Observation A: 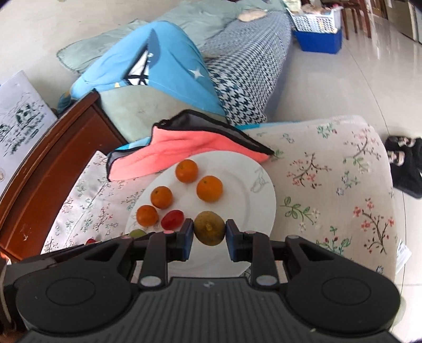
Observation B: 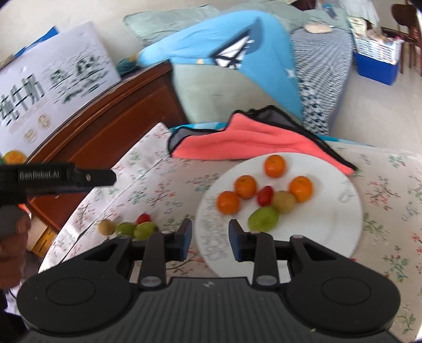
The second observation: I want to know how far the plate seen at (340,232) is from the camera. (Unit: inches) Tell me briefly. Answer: About 6.8 in from the camera.
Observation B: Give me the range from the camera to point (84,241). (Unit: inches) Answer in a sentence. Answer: Its depth is about 12.5 in.
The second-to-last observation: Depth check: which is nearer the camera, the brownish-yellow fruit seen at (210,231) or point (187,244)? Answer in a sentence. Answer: That's point (187,244).
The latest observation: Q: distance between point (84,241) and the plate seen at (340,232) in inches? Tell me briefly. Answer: Estimated: 16.5 in.
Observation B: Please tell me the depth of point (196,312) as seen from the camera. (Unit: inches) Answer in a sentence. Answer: It's 1.7 in away.
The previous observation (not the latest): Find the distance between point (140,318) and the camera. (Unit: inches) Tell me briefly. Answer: About 1.5 in from the camera.
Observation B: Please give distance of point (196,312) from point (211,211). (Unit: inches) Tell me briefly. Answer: About 8.5 in, straight-line.
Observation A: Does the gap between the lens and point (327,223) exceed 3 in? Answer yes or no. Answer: yes
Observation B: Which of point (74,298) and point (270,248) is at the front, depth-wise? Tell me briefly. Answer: Going with point (74,298).
